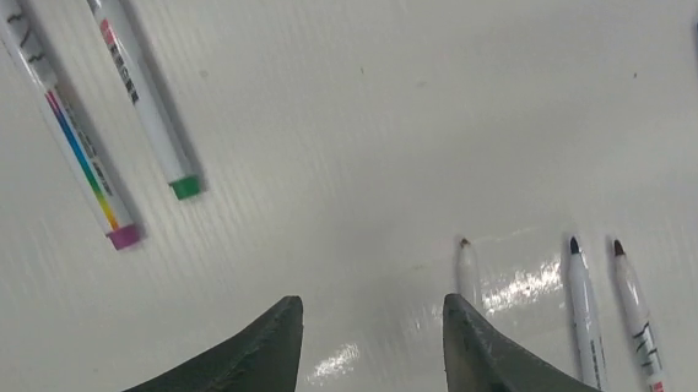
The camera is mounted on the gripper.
Question: Side offset from my fingertips to the silvery-white pen at (584,306)?
[1] 3.5 inches right
[2] 3.5 inches left
Answer: [1]

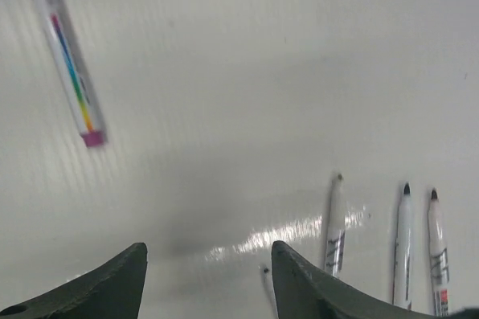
Question: Side offset from my fingertips to the pen at (439,257)?
[1] 5.7 inches right
[2] 5.7 inches left
Answer: [1]

